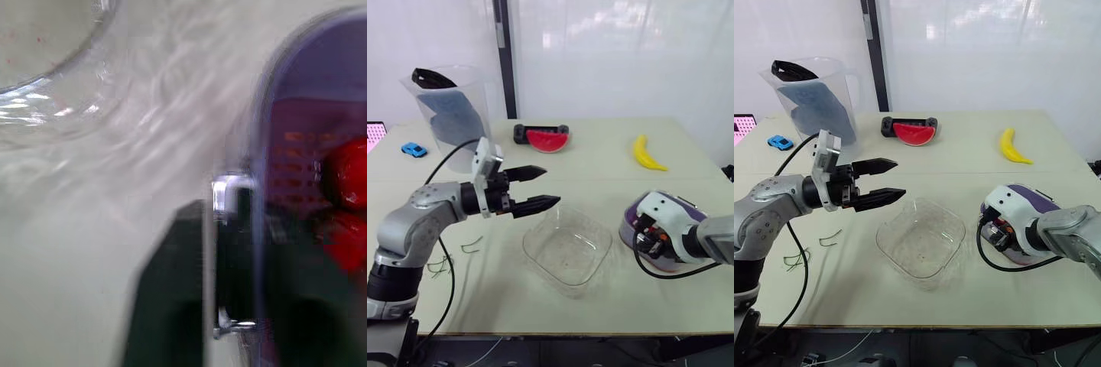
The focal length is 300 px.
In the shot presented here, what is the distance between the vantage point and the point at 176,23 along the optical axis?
0.538ft

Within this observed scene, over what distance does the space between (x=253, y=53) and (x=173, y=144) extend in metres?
0.070

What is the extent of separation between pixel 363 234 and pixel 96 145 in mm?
137

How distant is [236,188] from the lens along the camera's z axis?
80mm

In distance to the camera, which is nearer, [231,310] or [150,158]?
[231,310]

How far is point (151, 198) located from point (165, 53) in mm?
79

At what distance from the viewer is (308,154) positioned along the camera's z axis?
135 mm

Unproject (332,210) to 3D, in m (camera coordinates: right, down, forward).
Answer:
(0.067, 0.012, 0.131)

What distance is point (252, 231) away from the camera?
0.077m

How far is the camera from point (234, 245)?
0.078 m

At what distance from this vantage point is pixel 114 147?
0.542ft

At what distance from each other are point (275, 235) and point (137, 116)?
4.65 inches

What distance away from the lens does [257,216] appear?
77 mm

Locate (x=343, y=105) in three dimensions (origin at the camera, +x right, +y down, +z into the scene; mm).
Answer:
(74, -36, 134)

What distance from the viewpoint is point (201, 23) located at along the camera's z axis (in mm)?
165

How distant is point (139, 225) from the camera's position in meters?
0.165

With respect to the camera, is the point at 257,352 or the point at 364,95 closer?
the point at 257,352

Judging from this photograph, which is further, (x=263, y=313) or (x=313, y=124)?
(x=313, y=124)

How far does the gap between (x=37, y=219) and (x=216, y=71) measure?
127 mm

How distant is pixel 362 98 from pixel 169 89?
0.319 ft

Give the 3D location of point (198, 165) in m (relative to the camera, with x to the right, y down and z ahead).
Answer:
(0.008, -0.010, 0.167)
